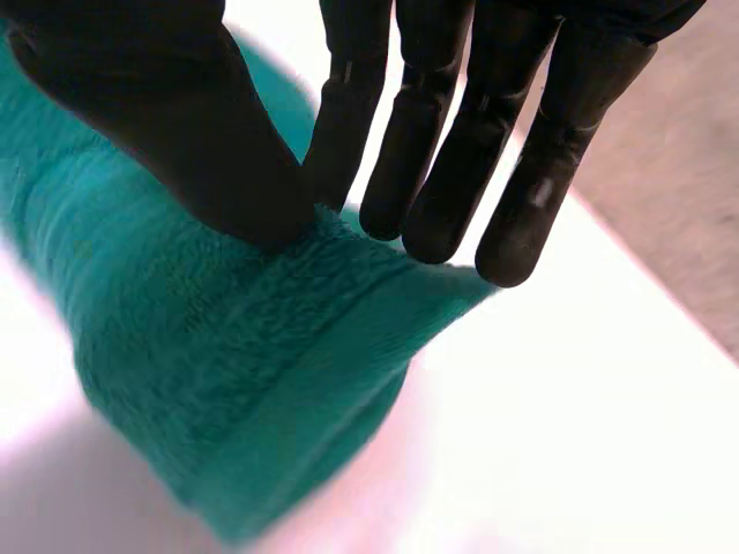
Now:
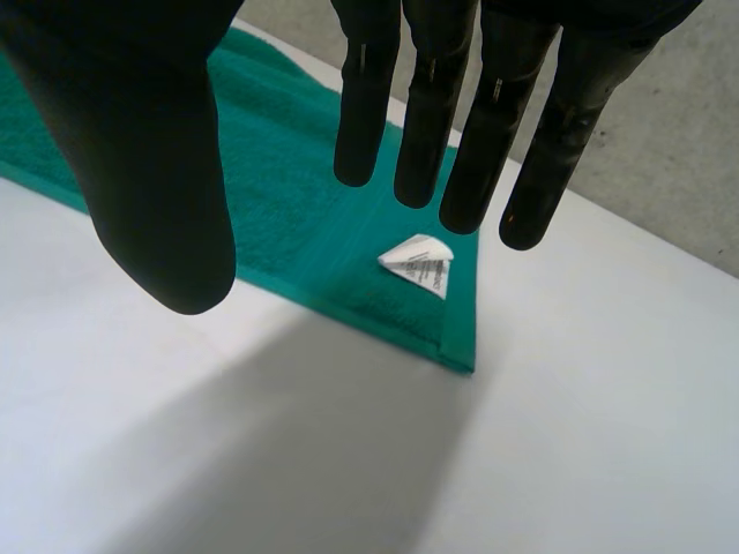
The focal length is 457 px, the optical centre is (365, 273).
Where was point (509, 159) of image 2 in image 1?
hidden
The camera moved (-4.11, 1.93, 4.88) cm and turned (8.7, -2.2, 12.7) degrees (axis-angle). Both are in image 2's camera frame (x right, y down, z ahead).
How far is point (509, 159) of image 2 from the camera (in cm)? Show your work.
In image 1: hidden, so can't triangulate
Depth by eye ≈ 61.5 cm
